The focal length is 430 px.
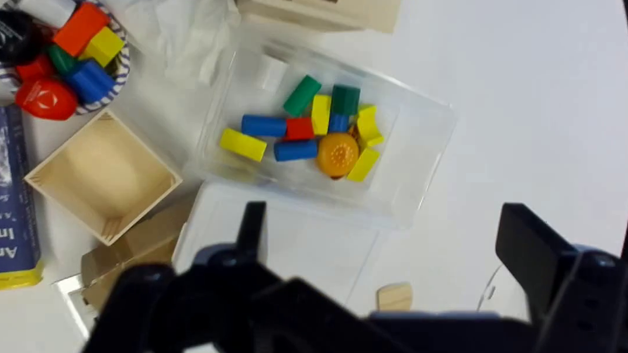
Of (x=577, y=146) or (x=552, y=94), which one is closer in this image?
(x=552, y=94)

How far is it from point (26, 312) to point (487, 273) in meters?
0.812

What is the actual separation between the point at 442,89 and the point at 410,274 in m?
0.347

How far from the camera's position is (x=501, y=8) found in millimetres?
713

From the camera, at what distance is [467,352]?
0.284 feet

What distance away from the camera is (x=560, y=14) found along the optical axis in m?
0.752

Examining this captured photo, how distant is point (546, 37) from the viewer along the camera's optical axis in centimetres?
75.7

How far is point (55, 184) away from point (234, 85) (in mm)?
273

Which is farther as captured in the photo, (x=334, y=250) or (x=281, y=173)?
(x=334, y=250)

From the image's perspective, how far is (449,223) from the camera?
81.3cm

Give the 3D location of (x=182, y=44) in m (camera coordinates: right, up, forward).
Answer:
(-0.171, 0.172, 0.547)

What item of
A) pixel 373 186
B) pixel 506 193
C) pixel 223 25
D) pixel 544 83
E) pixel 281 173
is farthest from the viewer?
pixel 506 193

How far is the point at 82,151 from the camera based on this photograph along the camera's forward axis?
1.880 feet

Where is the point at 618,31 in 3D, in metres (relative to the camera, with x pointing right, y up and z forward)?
(0.557, 0.267, 0.801)

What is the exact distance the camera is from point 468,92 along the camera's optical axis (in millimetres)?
741

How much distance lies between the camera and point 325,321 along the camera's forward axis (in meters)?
0.085

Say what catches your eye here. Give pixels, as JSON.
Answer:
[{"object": "clear bin", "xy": [420, 151]}]

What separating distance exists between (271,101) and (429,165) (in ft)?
1.004
